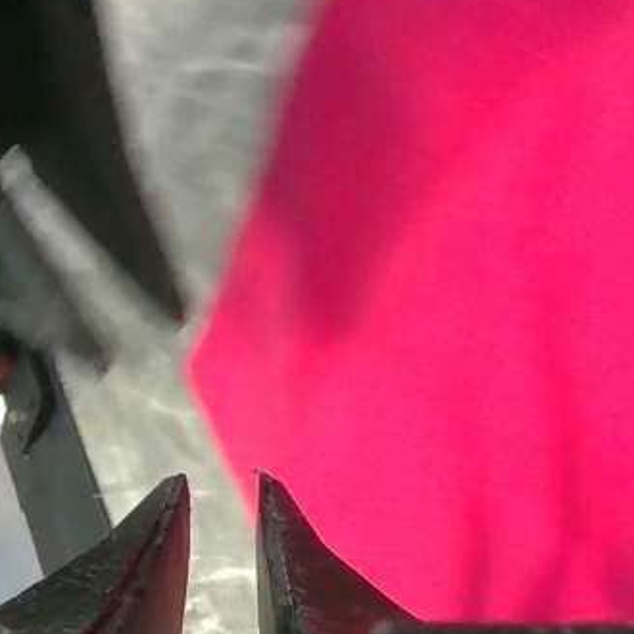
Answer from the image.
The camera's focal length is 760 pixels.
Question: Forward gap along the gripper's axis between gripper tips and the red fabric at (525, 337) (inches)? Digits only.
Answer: 1.9

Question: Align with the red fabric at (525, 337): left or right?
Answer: right

